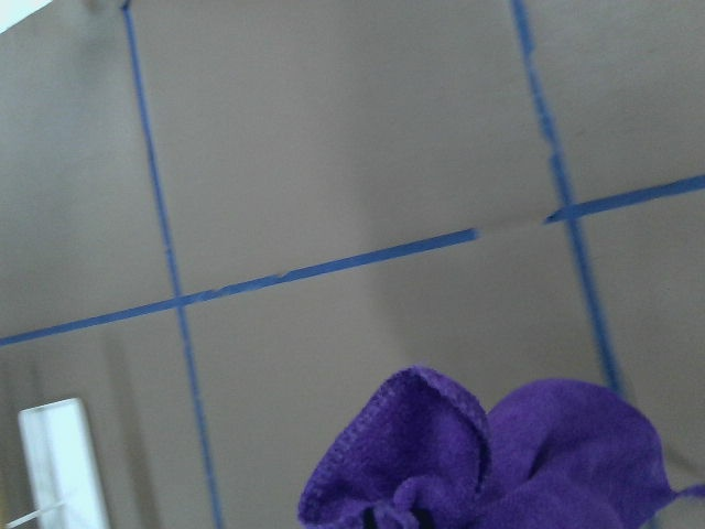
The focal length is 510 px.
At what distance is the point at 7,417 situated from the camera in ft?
2.182

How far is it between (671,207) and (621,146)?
0.056m

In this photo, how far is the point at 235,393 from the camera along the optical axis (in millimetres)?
515

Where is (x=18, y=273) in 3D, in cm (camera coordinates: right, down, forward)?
(-43.4, 1.4, 65.6)

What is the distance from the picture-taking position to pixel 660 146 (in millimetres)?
363

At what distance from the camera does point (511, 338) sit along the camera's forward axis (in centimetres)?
40.5

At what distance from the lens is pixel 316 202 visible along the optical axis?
0.477m

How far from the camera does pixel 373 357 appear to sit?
0.453 metres

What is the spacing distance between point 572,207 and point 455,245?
0.306 ft

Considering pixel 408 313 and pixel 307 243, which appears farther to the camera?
pixel 307 243

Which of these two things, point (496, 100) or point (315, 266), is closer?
point (496, 100)

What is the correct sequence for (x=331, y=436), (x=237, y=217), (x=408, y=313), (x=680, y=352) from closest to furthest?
(x=680, y=352), (x=408, y=313), (x=331, y=436), (x=237, y=217)

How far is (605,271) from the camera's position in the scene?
377mm

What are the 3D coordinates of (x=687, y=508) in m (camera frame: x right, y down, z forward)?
(0.234, 0.172, 0.355)

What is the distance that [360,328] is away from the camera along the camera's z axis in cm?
45.8

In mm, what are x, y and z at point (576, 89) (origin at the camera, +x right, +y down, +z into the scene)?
(169, -131, 385)

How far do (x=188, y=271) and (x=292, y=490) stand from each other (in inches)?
9.63

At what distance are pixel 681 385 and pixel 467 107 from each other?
0.858 feet

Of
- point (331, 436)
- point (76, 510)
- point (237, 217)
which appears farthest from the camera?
point (76, 510)

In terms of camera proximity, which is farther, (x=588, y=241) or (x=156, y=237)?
(x=156, y=237)

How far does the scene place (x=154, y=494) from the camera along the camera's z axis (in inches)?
21.96

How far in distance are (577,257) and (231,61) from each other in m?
0.379

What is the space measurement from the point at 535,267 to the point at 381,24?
0.821 ft
